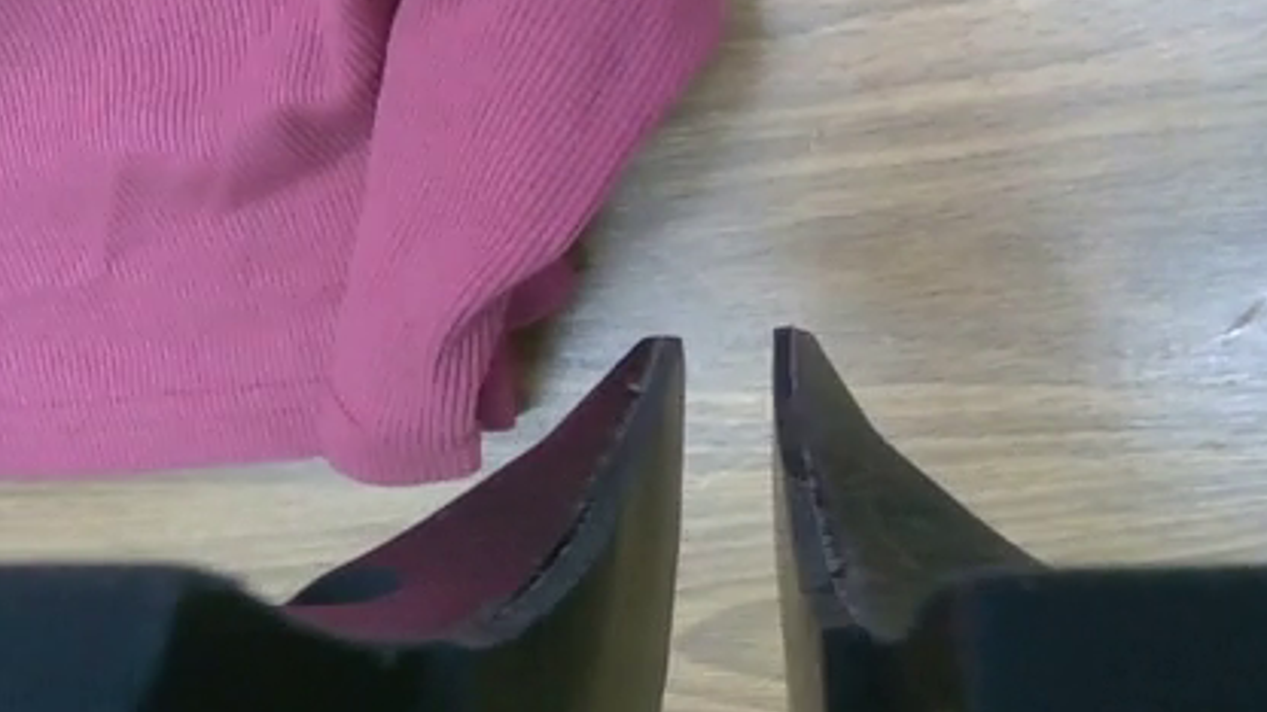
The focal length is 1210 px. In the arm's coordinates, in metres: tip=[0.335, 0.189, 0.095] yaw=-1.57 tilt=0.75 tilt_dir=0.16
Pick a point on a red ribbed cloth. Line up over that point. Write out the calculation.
Red ribbed cloth: pixel (251, 1)
Going straight down, the gripper lands at: (795, 267)
Error right in the image ≈ -0.090 m
Error up in the image ≈ 0.048 m
Image right, in the arm's axes = (cos(yaw), sin(yaw)) = (cos(-1.57), sin(-1.57)) = (0.001, -1.000)
Image up, in the arm's axes = (-sin(yaw), cos(yaw)) = (1.000, 0.001)
Move = error right × image right + error up × image up = -0.090 × (0.001, -1.000) + 0.048 × (1.000, 0.001) = (0.048, 0.090) m
Target = tip + move = (0.335, 0.189) + (0.048, 0.090) = (0.383, 0.279) m
Distance to move = √(0.048² + 0.090²) = 0.102 m
Lined up already (within 0.02 m)? 0.102 ≥ 0.02, so no
